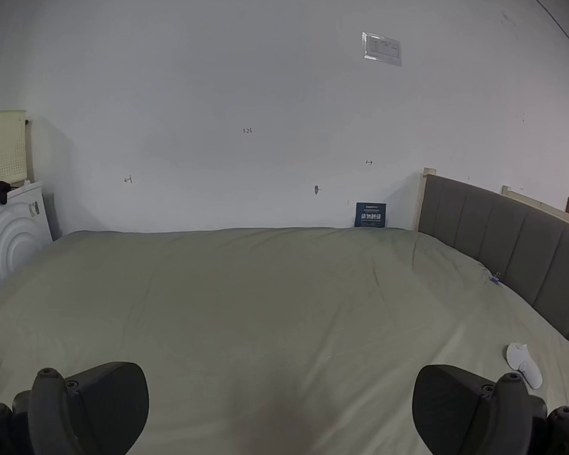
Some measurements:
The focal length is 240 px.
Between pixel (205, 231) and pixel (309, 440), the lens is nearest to pixel (309, 440).
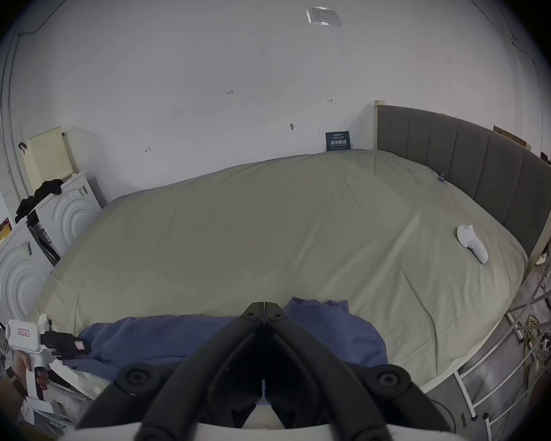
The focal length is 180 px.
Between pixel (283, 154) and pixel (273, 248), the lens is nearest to pixel (273, 248).
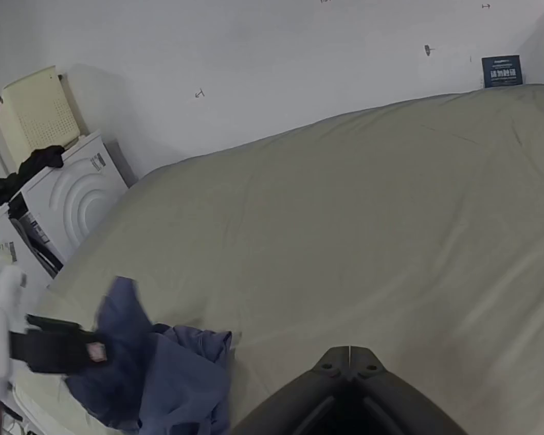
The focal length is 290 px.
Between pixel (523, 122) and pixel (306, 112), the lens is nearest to pixel (523, 122).
